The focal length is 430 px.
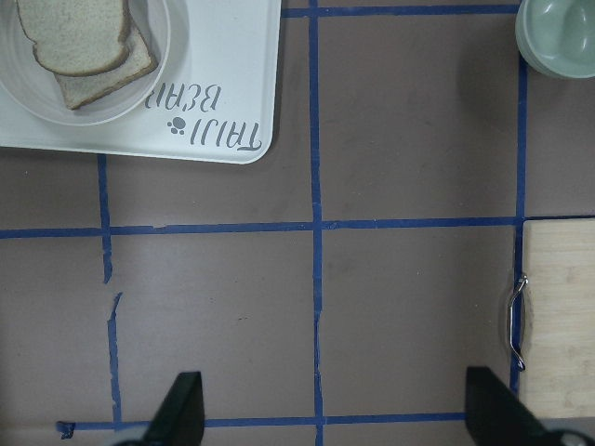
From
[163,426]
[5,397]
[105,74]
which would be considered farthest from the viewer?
[5,397]

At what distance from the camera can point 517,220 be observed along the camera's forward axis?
504 millimetres

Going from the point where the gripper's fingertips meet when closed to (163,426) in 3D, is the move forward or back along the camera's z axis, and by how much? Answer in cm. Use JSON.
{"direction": "back", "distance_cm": 4.8}

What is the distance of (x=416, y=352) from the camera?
51.9 cm

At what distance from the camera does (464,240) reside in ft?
1.661

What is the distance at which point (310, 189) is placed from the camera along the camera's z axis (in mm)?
498

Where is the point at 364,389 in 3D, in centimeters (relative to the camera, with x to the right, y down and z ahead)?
(7.9, 20.2, 52.3)

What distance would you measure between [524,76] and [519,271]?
0.737 feet

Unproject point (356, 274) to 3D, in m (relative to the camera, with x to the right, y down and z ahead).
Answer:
(0.067, 0.061, 0.509)

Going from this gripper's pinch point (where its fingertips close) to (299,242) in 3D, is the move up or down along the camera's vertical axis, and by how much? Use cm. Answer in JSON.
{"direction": "up", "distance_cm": 3.5}

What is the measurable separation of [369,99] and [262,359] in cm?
32.8

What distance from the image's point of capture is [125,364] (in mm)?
514

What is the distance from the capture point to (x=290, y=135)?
0.492 meters

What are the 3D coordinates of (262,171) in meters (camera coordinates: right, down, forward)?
(-0.042, -0.059, 0.496)

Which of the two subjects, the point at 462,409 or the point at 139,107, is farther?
the point at 462,409

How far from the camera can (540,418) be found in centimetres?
51.9

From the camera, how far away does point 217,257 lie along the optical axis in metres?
0.504

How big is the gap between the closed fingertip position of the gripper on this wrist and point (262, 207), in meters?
0.352

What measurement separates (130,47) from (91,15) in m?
0.046

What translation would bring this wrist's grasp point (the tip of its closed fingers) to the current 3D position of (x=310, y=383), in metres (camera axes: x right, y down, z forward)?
(0.002, 0.136, 0.362)

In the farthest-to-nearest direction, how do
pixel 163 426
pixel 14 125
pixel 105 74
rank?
pixel 14 125
pixel 105 74
pixel 163 426

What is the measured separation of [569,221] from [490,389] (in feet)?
1.471

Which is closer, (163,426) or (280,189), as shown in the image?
(163,426)

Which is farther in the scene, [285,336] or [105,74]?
[285,336]

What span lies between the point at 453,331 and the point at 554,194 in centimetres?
19.8

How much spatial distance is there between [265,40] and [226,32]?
4.4cm

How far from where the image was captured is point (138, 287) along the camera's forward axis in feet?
1.655
